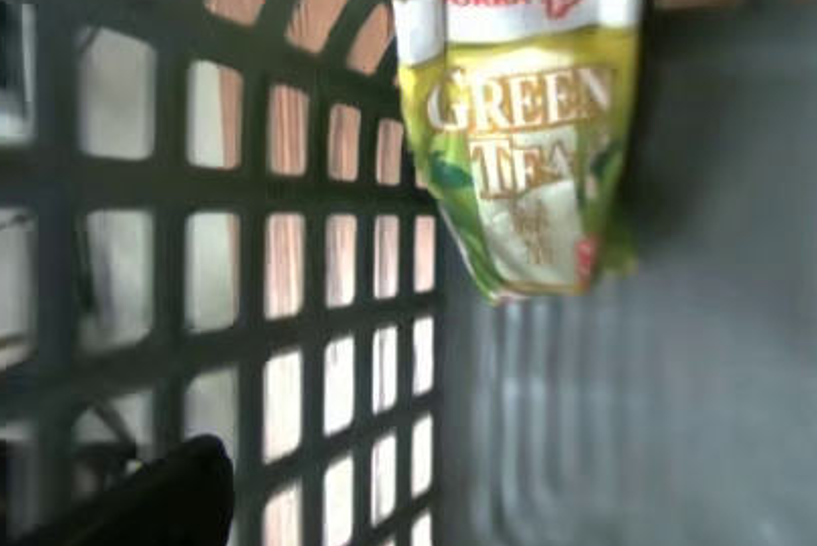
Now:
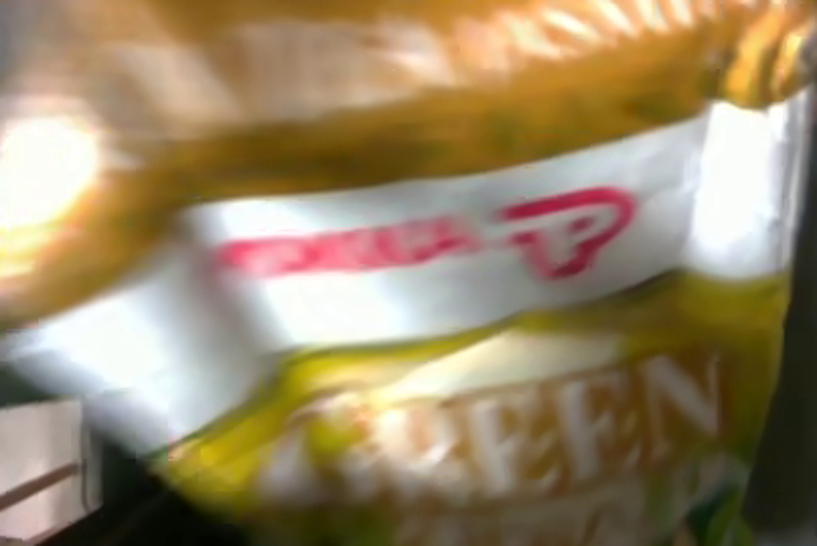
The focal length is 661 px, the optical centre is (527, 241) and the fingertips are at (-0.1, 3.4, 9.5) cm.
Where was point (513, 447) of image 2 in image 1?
[526, 102]
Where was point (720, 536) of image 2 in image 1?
[607, 182]
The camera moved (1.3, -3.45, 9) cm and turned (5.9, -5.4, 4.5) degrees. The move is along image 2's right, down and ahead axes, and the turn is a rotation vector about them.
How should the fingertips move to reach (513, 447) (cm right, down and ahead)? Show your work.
In image 1: (526, 102)
Lens distortion: small
Corrected for the turn = (526, 102) rotated by (-5.9, 5.4, -4.5) degrees = (580, 169)
Disparity in y = 169 - 447 = -278 px
Pixels from centre = 169 - 241 = -72 px
Depth = (focal length * move down - pixels from centre * move ahead) / disparity = (661 * (-3.45) - (-72) * 9) / (-278) = (-2280.45 - (-648)) / (-278) = -1632.45 / (-278) = 5.9 cm
Right of the camera = (x - centre x) * depth / focal length = (513 - 527) * 5.9 / 661 = -0.1 cm
Down from the camera = (y - centre y) * depth / focal length = (447 - 241) * 5.9 / 661 = 1.8 cm
From the fingertips = (right, down, depth) - fingertips = (-0.1, 1.8, 5.9) - (-0.1, 3.4, 9.5) = (0.0, -1.6, -3.6) cm
Between the fingers? no
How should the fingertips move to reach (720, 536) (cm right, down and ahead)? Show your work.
In image 1: (607, 182)
Lens distortion: small
Corrected for the turn = (607, 182) rotated by (-5.9, 5.4, -4.5) degrees = (668, 241)
Disparity in y = 241 - 536 = -295 px
Pixels from centre = 241 - 241 = 0 px
Depth = (focal length * move down - pixels from centre * move ahead) / disparity = (661 * (-3.45) - 0 * 9) / (-295) = (-2280.45 - 0) / (-295) = -2280.45 / (-295) = 7.7 cm
Right of the camera = (x - centre x) * depth / focal length = (720 - 527) * 7.7 / 661 = 2.2 cm
Down from the camera = (y - centre y) * depth / focal length = (536 - 241) * 7.7 / 661 = 3.4 cm
From the fingertips = (right, down, depth) - fingertips = (2.2, 3.4, 7.7) - (-0.1, 3.4, 9.5) = (2.3, 0.0, -1.8) cm
Between the fingers? maybe
